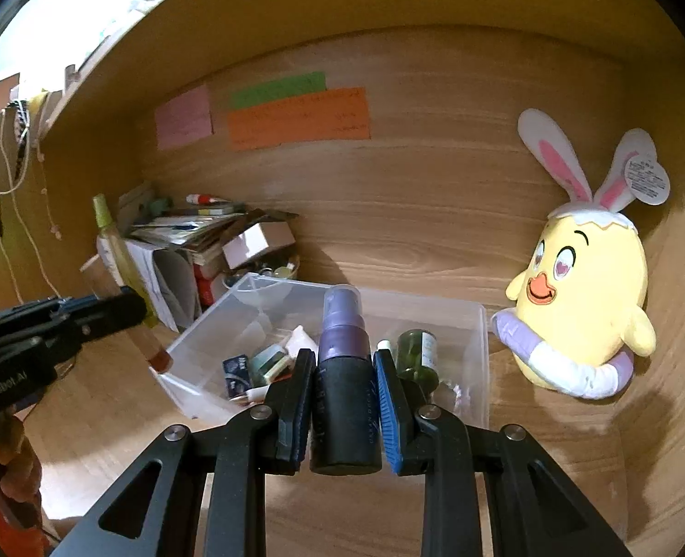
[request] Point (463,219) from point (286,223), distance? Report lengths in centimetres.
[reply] 23.9 centimetres
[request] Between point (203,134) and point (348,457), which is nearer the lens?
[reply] point (348,457)
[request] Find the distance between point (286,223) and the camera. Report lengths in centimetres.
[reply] 39.5 centimetres
